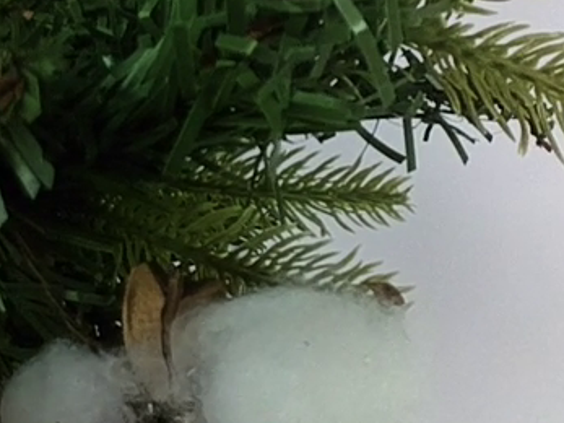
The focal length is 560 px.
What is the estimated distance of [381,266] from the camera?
0.49 m

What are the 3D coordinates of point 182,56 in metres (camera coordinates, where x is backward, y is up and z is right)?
(-0.066, 0.019, -0.012)

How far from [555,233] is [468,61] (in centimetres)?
35.4

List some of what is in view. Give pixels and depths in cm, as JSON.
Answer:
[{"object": "branches", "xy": [125, 15], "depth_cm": 7.3}, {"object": "white cotton boll ornament", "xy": [301, 396], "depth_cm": 7.8}]

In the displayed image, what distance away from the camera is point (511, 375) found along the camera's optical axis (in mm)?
410

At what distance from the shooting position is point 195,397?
79 millimetres

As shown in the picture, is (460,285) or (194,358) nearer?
(194,358)

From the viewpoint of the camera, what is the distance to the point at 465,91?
0.09 meters

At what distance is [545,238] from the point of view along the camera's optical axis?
1.297ft

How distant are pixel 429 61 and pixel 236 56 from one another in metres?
0.04

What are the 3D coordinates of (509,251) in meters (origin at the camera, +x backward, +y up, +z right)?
(-0.414, -0.033, 0.178)

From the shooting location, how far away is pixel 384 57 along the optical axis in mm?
69

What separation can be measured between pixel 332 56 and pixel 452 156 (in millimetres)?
401

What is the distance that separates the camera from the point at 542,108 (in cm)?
8.3

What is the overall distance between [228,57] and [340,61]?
1.4 cm

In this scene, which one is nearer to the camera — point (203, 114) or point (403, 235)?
point (203, 114)

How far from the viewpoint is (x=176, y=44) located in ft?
0.21

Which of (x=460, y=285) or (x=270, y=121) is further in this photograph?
(x=460, y=285)
